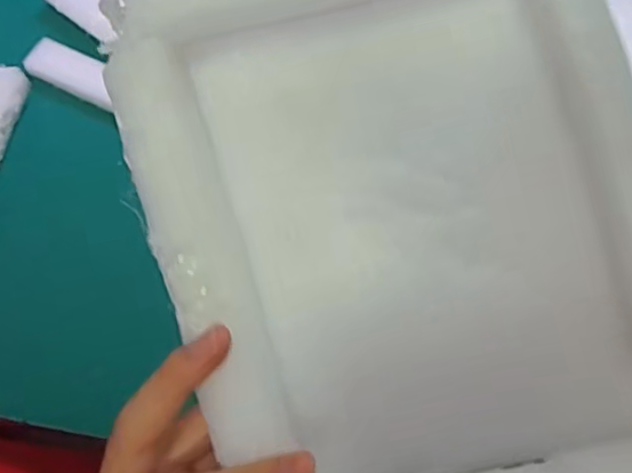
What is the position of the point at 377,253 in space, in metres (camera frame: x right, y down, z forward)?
(0.025, 0.006, 0.271)

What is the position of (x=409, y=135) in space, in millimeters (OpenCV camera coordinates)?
(37, -40, 263)

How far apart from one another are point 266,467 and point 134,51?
0.148 metres

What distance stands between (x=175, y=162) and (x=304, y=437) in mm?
116

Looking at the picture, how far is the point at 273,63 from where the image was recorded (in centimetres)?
24.6

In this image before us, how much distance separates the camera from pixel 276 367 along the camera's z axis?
270mm

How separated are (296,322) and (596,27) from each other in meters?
0.154

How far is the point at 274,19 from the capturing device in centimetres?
23.8

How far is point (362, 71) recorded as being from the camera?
0.253 metres

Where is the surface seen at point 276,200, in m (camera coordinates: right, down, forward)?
(-0.015, -0.015, 0.264)

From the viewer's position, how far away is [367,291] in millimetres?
272

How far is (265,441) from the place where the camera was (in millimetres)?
266

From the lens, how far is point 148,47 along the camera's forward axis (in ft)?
0.759

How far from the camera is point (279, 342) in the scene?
27.0 centimetres

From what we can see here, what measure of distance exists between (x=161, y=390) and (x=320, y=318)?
0.067 metres

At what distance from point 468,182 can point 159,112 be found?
0.120 metres

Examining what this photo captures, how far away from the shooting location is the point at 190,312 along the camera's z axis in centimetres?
24.3

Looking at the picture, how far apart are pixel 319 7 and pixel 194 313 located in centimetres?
11.9
